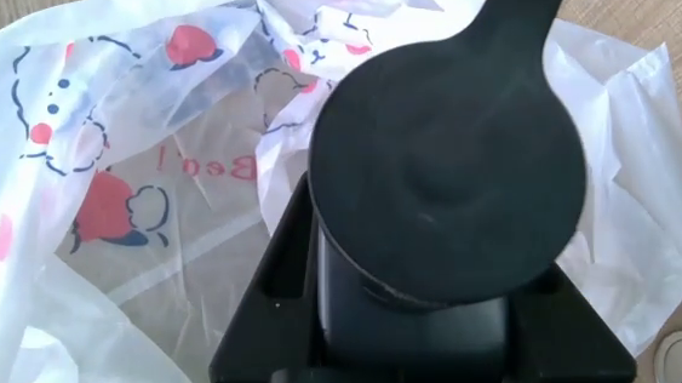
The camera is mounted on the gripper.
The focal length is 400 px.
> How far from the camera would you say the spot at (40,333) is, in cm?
Depth: 18 centimeters.
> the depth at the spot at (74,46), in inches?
Maybe 7 inches.
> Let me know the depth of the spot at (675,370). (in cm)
It's about 22 centimeters away.
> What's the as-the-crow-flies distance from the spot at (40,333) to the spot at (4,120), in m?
About 0.09 meters.
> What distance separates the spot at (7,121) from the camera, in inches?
That's 7 inches.
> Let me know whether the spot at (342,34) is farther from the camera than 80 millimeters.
Yes
